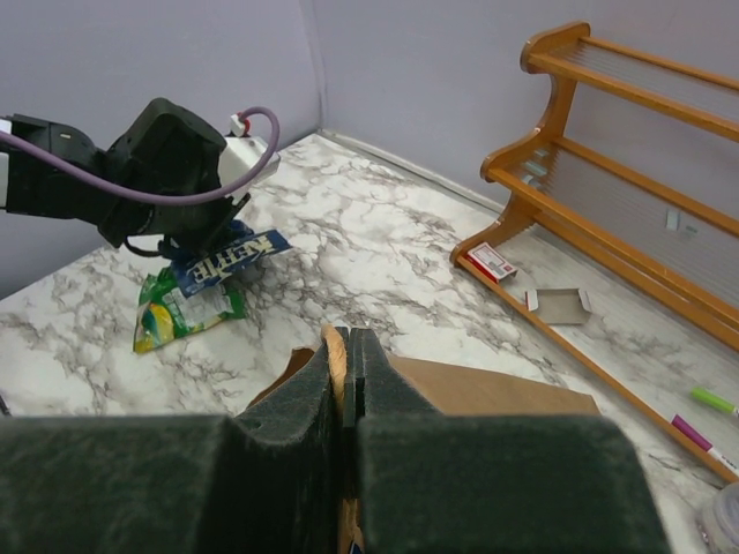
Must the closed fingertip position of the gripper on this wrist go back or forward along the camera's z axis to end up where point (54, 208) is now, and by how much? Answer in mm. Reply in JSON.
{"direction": "forward", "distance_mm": 214}

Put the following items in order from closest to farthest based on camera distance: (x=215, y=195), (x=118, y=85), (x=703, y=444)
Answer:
1. (x=215, y=195)
2. (x=703, y=444)
3. (x=118, y=85)

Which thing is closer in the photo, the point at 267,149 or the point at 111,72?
the point at 267,149

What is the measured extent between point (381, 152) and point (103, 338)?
23.63 inches

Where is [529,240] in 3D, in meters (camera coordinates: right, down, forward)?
(0.251, -0.061, 0.721)

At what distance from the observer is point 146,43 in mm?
706

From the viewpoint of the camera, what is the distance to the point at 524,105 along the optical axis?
661mm

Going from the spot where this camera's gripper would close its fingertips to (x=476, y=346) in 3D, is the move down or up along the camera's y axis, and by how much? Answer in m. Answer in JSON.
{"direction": "down", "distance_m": 0.069}

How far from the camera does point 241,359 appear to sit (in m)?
0.596

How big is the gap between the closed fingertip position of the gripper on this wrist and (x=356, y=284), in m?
0.529

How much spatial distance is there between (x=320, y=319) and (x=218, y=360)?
0.145 metres

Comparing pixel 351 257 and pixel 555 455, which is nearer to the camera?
pixel 555 455

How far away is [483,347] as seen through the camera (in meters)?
0.587

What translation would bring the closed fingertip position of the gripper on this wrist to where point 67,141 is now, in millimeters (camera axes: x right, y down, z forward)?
(-243, -132, 220)

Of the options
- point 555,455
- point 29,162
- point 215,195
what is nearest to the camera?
point 555,455

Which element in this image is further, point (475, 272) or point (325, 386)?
point (475, 272)

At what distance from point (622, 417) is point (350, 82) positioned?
0.745 meters

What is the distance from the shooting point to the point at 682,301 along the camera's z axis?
59.6cm

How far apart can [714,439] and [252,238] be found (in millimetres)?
590

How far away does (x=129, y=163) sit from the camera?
0.386m

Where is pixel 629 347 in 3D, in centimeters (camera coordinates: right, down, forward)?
(32.8, 8.7, 57.3)

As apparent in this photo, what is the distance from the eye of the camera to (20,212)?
1.147 feet

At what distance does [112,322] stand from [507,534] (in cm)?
73.4

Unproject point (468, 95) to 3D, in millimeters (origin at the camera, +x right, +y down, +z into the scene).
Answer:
(154, -293, 720)

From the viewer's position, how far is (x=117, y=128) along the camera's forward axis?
73.6 cm

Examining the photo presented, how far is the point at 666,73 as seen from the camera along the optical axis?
0.476m

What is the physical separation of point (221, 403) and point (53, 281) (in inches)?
15.58
